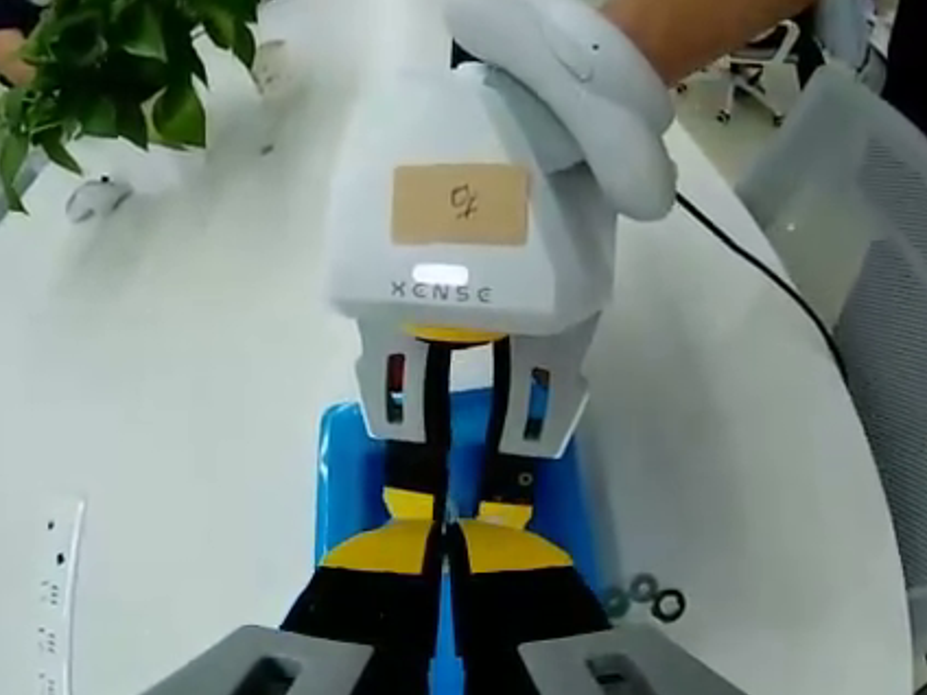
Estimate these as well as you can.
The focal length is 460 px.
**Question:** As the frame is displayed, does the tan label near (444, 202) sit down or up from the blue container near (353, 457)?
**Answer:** Up

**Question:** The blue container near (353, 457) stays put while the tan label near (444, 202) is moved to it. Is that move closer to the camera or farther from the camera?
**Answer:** Farther

